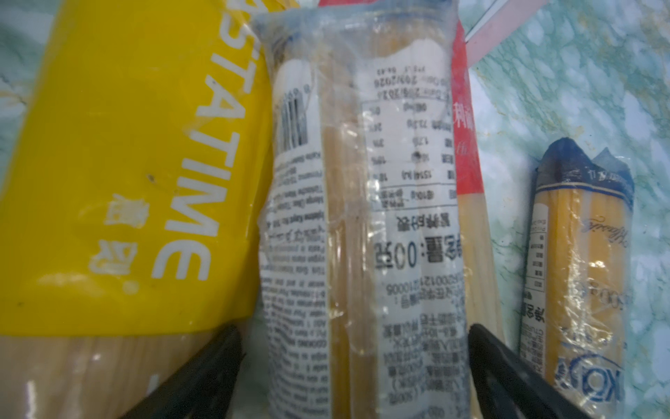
What's the distance from my viewpoint to the white-labelled bag seen at column 362, row 218? Tell me briefly. Answer: The white-labelled bag seen at column 362, row 218 sits about 7.1 centimetres away.
How far from the camera would you say point column 132, row 354 is? Tell me briefly. Answer: 7.1 centimetres from the camera.
Please tell me the depth of point column 585, row 38 as seen from the camera. Tell me briefly. Answer: Roughly 21.1 centimetres.
point column 521, row 299 further from lens than point column 80, row 318
Write 1 for yes and 0 for no. Answer: 1
Which sits in front relative to the camera, point column 571, row 141 or point column 443, row 54? Tell me briefly. Answer: The nearer one is point column 443, row 54.
Let me check the distance from point column 571, row 141 to the white-labelled bag seen at column 362, row 218. Tell me briefly. Answer: Roughly 16.2 centimetres.
